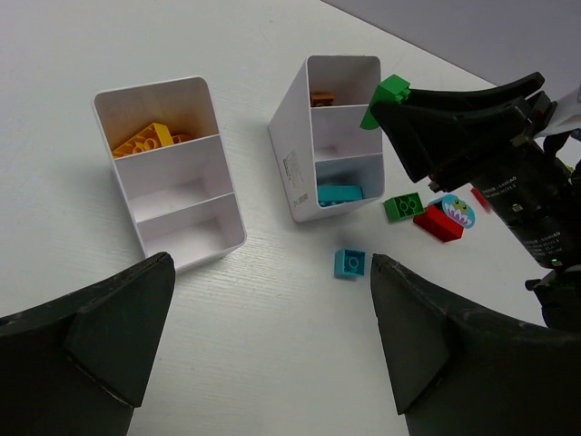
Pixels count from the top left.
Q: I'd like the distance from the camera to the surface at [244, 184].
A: 444 mm.
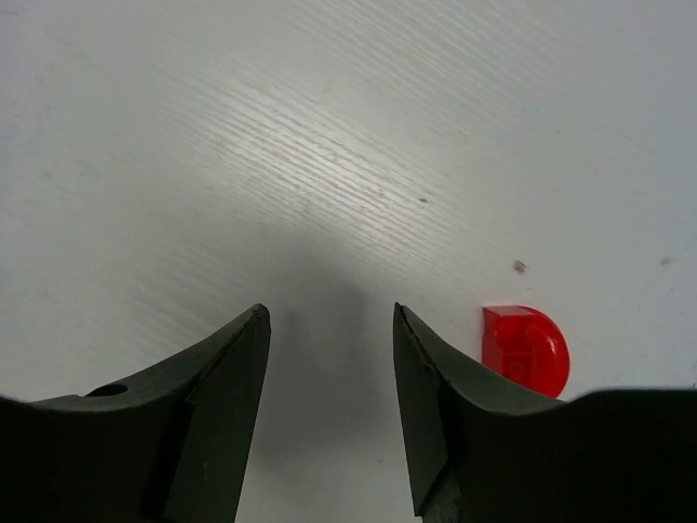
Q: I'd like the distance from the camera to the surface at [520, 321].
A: 188 mm.
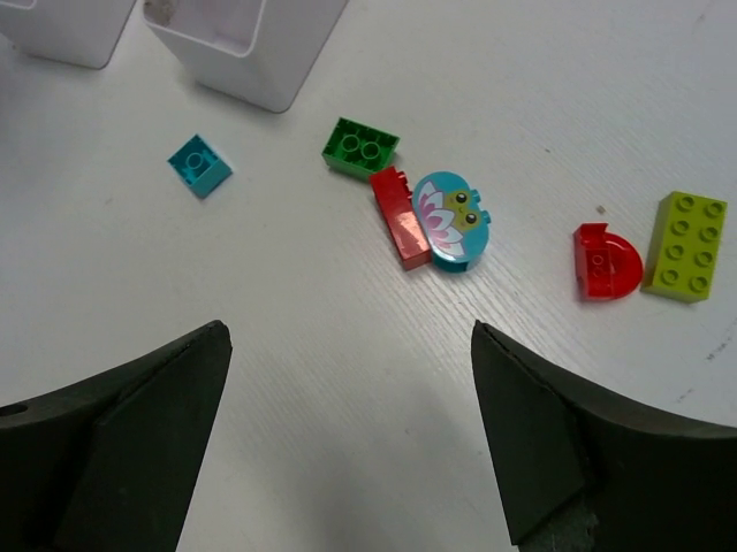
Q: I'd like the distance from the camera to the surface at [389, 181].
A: 299 mm.
